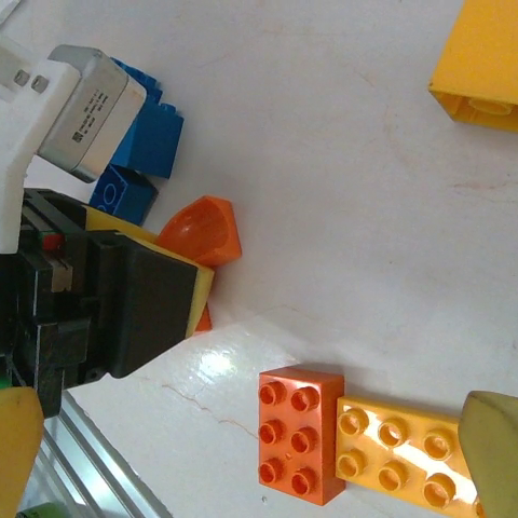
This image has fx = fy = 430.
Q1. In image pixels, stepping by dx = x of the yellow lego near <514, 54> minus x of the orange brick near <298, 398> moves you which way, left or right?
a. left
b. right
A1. b.

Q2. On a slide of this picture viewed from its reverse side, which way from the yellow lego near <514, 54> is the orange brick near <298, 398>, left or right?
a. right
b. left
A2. a.

